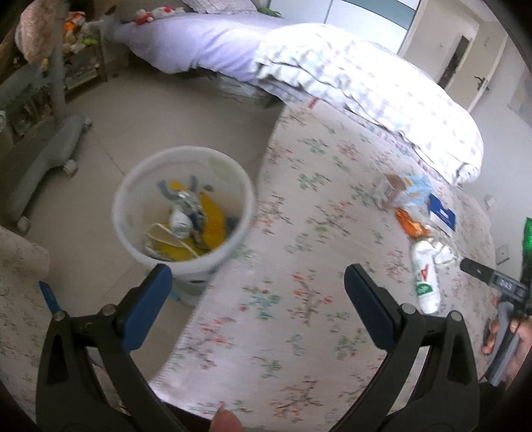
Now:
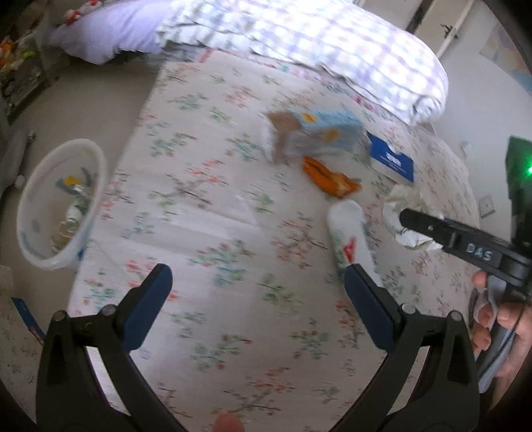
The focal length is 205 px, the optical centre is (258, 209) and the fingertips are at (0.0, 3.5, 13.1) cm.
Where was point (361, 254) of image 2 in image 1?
[431, 276]
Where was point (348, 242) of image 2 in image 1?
[424, 267]
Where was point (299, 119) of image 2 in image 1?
[403, 181]
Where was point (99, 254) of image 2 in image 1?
[263, 264]
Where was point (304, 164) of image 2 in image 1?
[396, 213]
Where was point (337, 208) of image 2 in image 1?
[417, 245]
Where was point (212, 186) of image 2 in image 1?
[348, 221]
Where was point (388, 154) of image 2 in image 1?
[440, 209]
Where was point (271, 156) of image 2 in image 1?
[381, 205]
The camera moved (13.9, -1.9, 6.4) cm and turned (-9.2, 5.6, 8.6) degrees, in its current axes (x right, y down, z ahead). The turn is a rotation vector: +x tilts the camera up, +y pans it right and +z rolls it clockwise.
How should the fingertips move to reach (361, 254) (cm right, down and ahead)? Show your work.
In image 1: (431, 276)
Lens distortion: too large to triangulate
Depth: about 18.2 cm
Right of the camera: about 10.3 cm
Down from the camera: about 4.5 cm
Offset = (right, down, depth) - fingertips = (10.3, 4.5, 18.2) - (0.0, 3.5, 13.1) = (10.3, 1.0, 5.1) cm
Between the fingers? no
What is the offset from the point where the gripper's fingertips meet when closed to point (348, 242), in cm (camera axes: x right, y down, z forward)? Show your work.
In image 1: (424, 267)
Lens distortion: too large to triangulate
Depth: about 18.9 cm
Right of the camera: about 9.1 cm
Down from the camera: about 3.3 cm
Offset = (right, down, depth) - fingertips = (9.1, 3.3, 18.9) - (0.0, 3.5, 13.1) = (9.1, -0.2, 5.8) cm
Between the fingers? no
